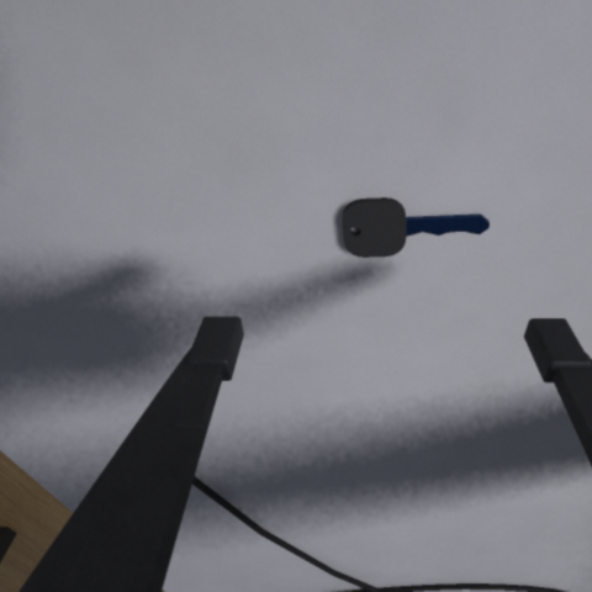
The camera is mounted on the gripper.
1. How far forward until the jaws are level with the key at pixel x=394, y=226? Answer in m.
0.050
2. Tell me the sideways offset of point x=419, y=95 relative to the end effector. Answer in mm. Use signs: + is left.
-12
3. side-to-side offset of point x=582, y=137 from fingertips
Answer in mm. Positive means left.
-65
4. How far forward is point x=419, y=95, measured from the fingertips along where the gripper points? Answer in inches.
2.1
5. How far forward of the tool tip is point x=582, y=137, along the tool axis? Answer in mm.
51
